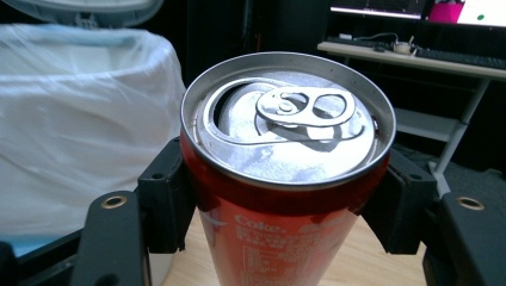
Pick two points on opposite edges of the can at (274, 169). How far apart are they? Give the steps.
Physical size ≈ 5.5 cm
Edge pixels: (189, 169), (384, 169)
Size in pixels = 384 - 189 = 195 px
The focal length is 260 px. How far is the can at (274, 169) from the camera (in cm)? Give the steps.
Distance = focal length × physical size / size in pixels = 260 × 5.5 / 195 = 7.3 cm
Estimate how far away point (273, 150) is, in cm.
7.3
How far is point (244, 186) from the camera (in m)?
0.065
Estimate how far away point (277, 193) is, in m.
0.064
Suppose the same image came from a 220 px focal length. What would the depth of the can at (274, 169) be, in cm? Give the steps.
Distance = focal length × physical size / size in pixels = 220 × 5.5 / 195 = 6.2 cm
